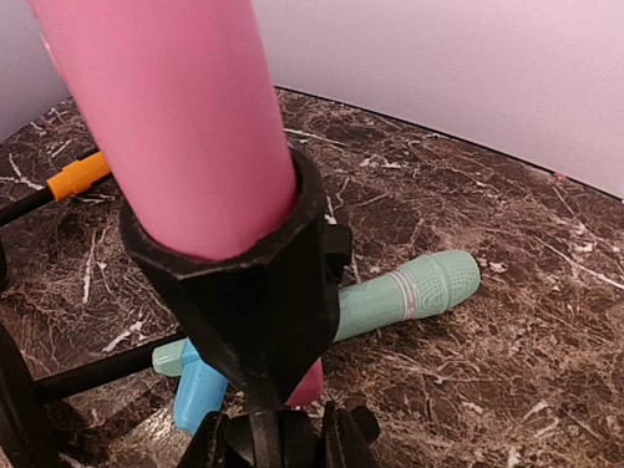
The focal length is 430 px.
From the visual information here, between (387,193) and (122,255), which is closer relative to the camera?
(122,255)

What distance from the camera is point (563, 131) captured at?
1.406 ft

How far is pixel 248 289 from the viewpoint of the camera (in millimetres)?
71

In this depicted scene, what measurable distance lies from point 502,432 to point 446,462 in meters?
0.045

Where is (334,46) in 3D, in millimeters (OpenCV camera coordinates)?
(32, -241, 516)

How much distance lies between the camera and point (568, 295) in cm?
32.2

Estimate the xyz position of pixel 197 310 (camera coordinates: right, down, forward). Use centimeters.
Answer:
(-2.0, 1.4, 7.3)

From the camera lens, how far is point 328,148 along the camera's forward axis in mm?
463

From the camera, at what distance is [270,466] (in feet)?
0.237

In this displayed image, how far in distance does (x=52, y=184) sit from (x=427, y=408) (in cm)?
38.1

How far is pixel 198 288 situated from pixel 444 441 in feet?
0.796

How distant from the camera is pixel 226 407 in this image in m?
0.266

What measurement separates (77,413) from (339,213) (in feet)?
0.911

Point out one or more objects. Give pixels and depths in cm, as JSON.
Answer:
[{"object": "mint-green microphone", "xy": [405, 286], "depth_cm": 28.4}]

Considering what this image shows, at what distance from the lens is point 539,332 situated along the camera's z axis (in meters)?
0.299

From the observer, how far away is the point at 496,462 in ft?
0.770

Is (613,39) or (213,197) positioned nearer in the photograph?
(213,197)
